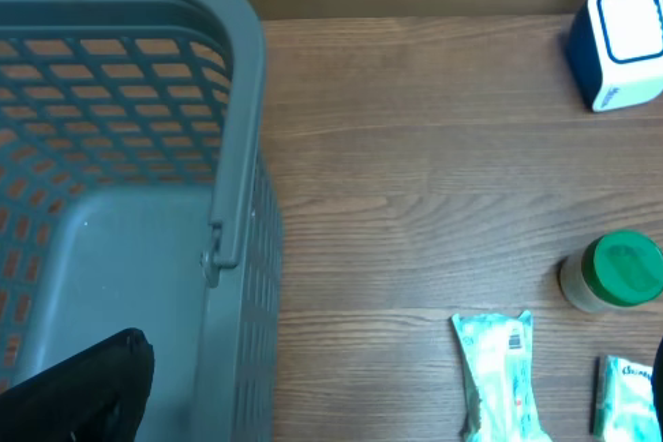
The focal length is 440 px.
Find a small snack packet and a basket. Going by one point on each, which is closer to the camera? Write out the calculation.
Small snack packet: at (502, 420), depth ≈ 39.2 cm
Basket: at (118, 225), depth ≈ 47.7 cm
Depths: 39.2 < 47.7
Closer to the camera: small snack packet
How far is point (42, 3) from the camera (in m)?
0.251
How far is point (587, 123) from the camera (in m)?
0.531
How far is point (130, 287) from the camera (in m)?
0.455
